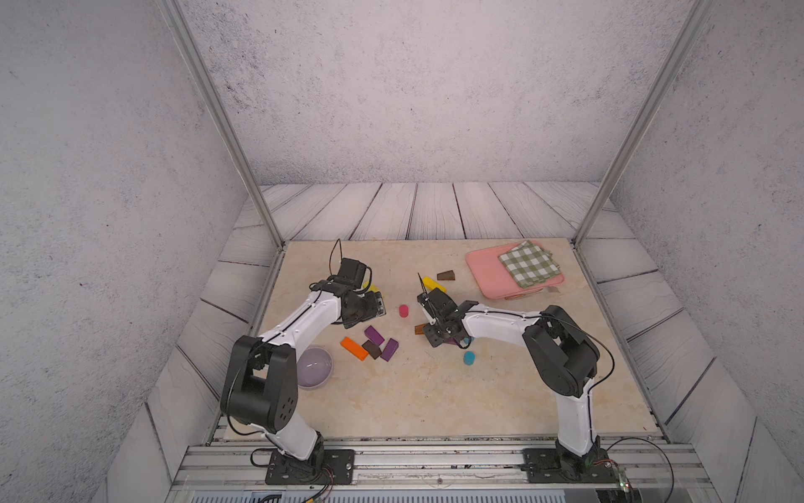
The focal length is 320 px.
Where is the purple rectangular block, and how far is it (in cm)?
(391, 348), 93.6 cm
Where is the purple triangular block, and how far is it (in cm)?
(372, 334), 97.3 cm
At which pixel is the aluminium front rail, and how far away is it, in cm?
(653, 467), 75.5 cm
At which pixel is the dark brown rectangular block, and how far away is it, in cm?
(373, 350), 93.2 cm
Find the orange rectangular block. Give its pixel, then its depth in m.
(347, 343), 0.960 m
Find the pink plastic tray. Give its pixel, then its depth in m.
(510, 271), 1.125 m
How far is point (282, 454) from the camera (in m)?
0.607
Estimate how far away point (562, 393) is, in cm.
53.0
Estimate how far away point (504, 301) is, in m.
1.065
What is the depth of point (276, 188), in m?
1.092
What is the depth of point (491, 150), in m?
0.992
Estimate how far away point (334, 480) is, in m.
0.726
